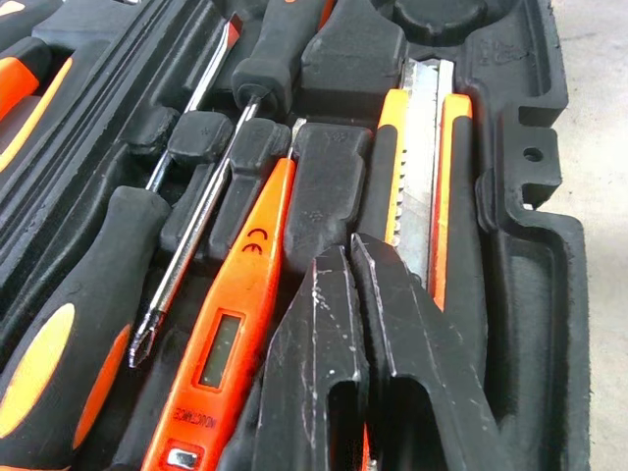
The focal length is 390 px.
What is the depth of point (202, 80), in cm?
14.5
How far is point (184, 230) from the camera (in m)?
0.114
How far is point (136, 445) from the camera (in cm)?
9.1
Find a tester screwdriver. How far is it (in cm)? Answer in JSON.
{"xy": [57, 377], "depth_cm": 9.1}
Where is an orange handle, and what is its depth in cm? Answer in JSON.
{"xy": [208, 392], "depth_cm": 8.8}
